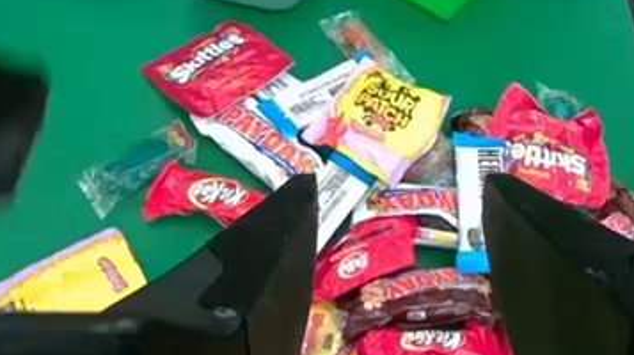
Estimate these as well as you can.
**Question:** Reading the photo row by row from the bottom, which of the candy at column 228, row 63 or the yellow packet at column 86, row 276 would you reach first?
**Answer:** the yellow packet

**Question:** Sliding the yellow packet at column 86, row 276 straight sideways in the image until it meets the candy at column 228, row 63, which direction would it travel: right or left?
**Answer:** right

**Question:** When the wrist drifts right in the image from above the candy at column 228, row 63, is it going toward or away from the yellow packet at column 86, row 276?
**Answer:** away from

